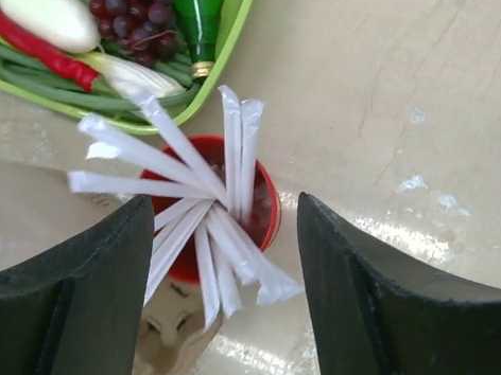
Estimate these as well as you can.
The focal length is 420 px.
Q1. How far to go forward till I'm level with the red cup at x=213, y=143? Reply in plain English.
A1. Ignoring sideways offset, the red cup at x=213, y=143 is ahead of the fingertips along the approach axis by 4.9 inches.

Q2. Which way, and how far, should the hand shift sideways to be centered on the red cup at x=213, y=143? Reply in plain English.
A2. The side-to-side move that centers the gripper on the red cup at x=213, y=143 is 0.4 inches to the left.

